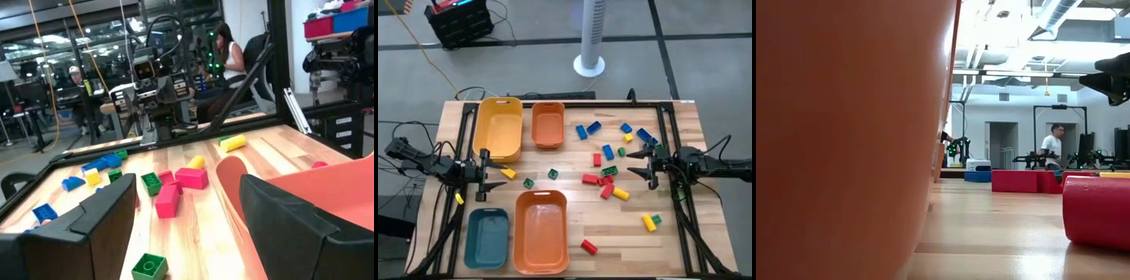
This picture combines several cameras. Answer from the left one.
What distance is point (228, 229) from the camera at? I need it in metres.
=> The camera is 0.369 m from point (228, 229).
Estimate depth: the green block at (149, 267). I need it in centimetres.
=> Estimated at 30.3 cm.
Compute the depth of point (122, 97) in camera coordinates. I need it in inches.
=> Estimated at 22.9 in.
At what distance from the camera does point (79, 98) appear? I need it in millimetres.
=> It's 3987 mm away.
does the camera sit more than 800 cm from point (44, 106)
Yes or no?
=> no
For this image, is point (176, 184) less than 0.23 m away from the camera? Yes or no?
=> no
